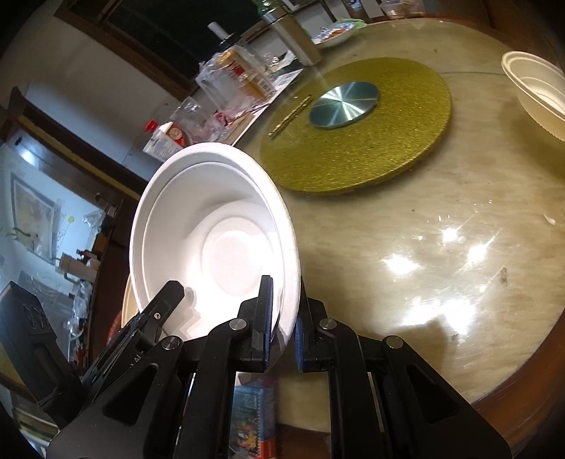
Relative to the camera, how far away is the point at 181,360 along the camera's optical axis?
0.06 m

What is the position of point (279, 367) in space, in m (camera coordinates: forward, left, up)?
(0.196, 0.001, -0.142)

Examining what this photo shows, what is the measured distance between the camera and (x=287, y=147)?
1.037 feet

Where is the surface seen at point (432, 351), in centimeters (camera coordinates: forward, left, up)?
(12.2, -12.0, -9.6)

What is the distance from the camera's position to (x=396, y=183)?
0.20m

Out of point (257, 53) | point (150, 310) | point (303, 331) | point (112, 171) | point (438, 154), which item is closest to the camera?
point (303, 331)

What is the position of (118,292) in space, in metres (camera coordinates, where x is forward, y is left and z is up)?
(0.922, 0.888, -0.338)

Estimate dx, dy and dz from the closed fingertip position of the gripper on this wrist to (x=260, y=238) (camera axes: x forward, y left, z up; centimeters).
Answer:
(2.3, 1.5, 3.1)

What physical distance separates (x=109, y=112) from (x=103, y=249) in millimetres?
1087

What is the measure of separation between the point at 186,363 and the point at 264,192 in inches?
3.06

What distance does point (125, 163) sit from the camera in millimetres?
1522

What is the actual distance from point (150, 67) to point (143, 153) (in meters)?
0.75

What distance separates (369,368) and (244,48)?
0.67 m

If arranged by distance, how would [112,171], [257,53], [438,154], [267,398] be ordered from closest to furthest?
[267,398] < [438,154] < [257,53] < [112,171]

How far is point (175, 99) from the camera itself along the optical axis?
49.36 inches

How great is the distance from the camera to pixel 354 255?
0.20 meters

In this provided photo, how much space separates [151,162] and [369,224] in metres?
1.94

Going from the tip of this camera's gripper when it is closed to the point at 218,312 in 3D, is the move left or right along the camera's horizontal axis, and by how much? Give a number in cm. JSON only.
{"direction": "left", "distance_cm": 5.0}

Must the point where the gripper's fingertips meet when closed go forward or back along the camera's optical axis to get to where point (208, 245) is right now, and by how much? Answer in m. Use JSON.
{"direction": "forward", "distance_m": 0.046}

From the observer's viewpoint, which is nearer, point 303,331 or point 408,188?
point 303,331

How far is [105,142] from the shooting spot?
1.29m

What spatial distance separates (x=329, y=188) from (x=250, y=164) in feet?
0.49

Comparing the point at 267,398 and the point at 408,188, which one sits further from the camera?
the point at 408,188

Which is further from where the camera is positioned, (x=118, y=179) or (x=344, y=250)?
(x=118, y=179)

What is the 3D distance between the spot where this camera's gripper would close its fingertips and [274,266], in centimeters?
1.9

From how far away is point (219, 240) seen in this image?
17.0 centimetres

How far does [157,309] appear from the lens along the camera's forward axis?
0.434 feet
